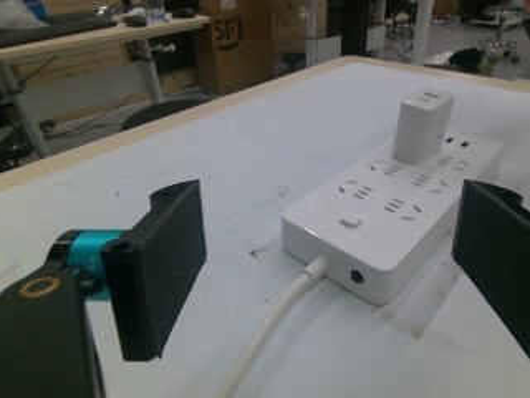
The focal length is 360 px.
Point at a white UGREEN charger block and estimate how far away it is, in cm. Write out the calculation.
Position in the image: (426, 106)
Edges: (412, 162), (431, 88)
Apparent span = √((431 − 412)² + (162 − 88)²) = 76 px
True span ≈ 6.2 cm
Depth = focal length × true span ÷ apparent span = 360 × 6.2 ÷ 76 = 29.4 cm
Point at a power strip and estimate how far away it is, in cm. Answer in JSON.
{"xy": [375, 219], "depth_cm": 23.8}
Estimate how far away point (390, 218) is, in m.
0.239
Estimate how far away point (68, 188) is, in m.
0.339
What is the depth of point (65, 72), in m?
2.030
